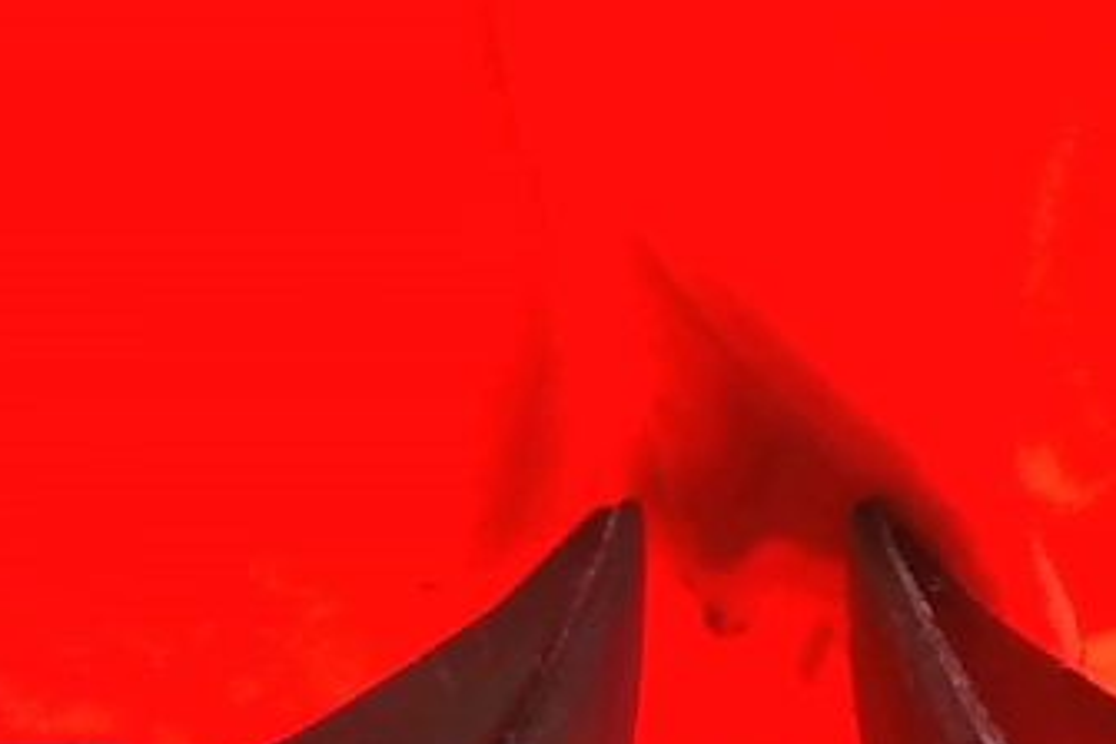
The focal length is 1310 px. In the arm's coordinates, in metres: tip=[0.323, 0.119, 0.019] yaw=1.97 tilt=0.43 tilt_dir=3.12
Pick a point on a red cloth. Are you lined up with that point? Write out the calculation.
Red cloth: pixel (340, 78)
Going straight down, the gripper lands at: (729, 500)
Error right in the picture ~ -0.037 m
Error up in the picture ~ 0.054 m
Picture right, in the arm's axes = (cos(yaw), sin(yaw)) = (cos(1.97), sin(1.97)) = (-0.389, 0.921)
Picture up, in the arm's axes = (-sin(yaw), cos(yaw)) = (-0.921, -0.389)
Move = error right * picture right + error up * picture up = -0.037 * (-0.389, 0.921) + 0.054 * (-0.921, -0.389) = (-0.035, -0.055) m
Target = tip + move = (0.323, 0.119) + (-0.035, -0.055) = (0.288, 0.064) m
Length of the move = sqrt((-0.035)**2 + (-0.055)**2) = 0.065 m
Lined up (within 0.02 m)? 0.065 >= 0.02, so no
